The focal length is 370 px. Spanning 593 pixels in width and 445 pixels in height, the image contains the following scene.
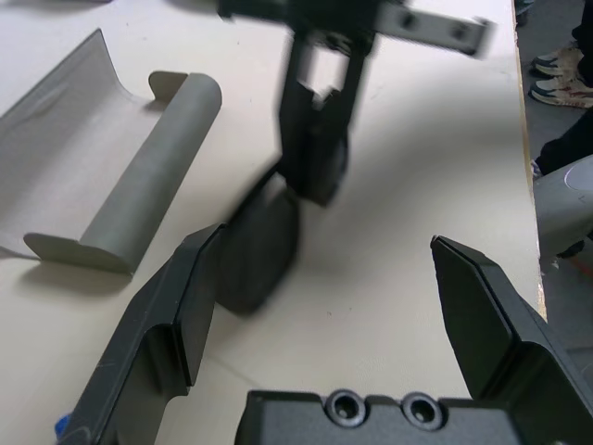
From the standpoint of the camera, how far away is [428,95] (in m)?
0.294

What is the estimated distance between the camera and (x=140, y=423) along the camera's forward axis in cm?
7.3

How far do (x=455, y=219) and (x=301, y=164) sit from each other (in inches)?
3.89

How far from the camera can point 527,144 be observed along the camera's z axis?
25.9 cm

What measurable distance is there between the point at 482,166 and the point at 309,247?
13.3cm

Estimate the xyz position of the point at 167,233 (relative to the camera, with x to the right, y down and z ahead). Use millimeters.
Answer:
(-78, 5, 219)

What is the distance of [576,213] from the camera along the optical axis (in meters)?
0.491

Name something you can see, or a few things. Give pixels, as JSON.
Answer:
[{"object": "open grey glasses case", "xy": [119, 186]}]

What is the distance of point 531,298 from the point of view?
18.8cm

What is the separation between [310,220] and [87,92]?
185 millimetres

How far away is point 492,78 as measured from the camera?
305 mm

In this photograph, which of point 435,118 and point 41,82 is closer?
point 41,82

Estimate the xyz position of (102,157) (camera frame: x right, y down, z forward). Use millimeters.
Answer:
(-138, -48, 259)

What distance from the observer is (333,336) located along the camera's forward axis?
180 millimetres

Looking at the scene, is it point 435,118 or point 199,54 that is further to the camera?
point 199,54

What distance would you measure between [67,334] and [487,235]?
23.4 cm

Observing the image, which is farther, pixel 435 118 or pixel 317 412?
pixel 435 118

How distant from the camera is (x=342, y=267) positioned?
7.99 inches
